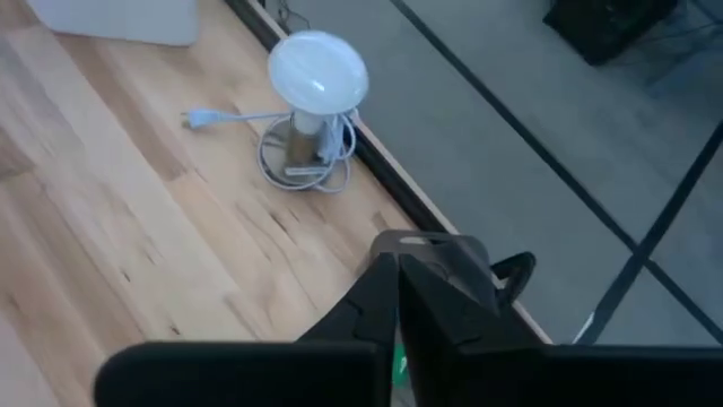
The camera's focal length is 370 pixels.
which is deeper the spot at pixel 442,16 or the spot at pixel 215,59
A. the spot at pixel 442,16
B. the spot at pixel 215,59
A

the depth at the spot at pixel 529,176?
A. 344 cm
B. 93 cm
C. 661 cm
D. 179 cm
D

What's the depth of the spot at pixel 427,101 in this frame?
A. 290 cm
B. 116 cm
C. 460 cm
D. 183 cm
D

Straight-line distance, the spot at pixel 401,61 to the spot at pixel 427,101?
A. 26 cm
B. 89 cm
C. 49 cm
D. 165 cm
A

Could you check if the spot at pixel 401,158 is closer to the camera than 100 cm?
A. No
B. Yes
A

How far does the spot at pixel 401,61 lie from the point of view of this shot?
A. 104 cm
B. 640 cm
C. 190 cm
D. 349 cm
C

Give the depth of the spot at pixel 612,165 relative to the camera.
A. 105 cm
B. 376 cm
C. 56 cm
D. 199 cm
D

